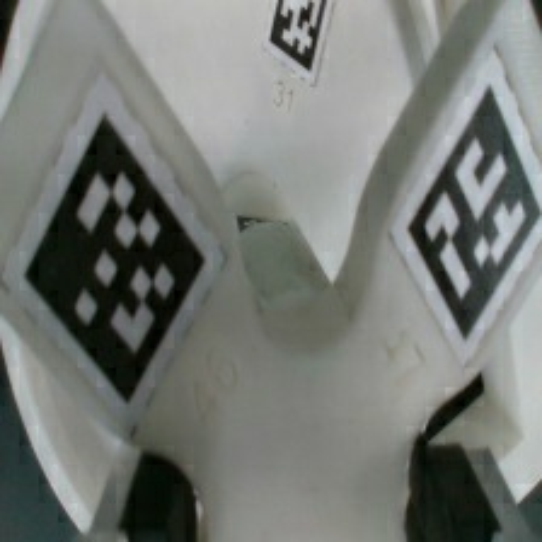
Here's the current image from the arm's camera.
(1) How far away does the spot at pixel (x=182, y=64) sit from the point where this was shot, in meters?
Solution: Around 0.157m.
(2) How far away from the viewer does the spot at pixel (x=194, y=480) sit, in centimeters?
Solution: 7.2cm, roughly.
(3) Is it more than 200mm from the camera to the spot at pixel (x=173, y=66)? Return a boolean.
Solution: false
